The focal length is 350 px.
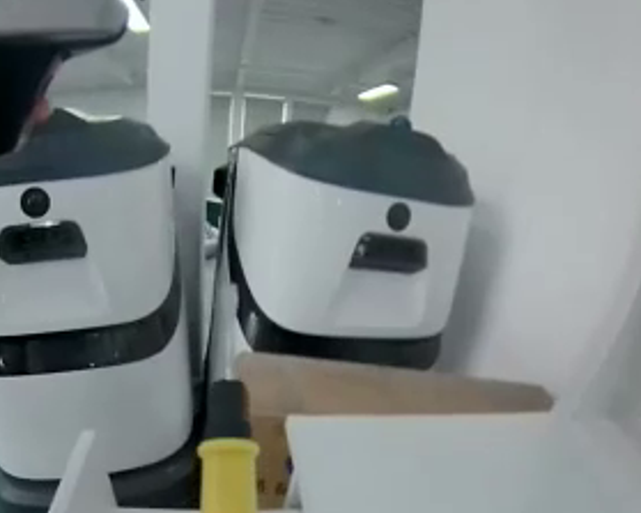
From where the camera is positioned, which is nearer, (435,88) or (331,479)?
(331,479)

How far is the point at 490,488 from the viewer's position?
0.264 meters

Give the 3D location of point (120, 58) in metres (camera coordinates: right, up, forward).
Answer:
(-2.399, 2.755, 4.049)

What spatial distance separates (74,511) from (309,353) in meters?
0.540

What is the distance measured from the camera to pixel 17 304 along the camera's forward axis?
0.498 m

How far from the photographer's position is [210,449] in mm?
96

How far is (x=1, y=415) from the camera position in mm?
491

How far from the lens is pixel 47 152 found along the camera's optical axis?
0.494 metres

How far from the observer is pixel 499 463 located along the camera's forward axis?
29.7 cm

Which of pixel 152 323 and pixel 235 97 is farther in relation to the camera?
pixel 235 97

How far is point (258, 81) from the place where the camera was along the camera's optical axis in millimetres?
5374

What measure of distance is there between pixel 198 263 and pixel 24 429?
0.834m

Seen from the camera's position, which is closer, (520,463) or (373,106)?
(520,463)

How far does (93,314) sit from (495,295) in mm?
928

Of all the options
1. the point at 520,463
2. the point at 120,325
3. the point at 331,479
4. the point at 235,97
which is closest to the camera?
the point at 331,479

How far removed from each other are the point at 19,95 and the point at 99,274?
0.521 m

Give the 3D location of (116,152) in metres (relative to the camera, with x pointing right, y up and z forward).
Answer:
(-0.350, 0.205, 0.569)

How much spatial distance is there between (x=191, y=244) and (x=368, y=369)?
3.053ft

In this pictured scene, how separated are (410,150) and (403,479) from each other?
566 millimetres

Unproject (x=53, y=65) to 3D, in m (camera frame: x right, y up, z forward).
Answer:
(-0.130, 0.112, 0.150)

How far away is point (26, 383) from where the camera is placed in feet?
1.687

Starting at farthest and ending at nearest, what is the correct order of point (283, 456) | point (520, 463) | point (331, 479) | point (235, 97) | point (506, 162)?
point (235, 97)
point (506, 162)
point (283, 456)
point (520, 463)
point (331, 479)

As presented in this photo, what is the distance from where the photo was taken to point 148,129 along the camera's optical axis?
66.8cm
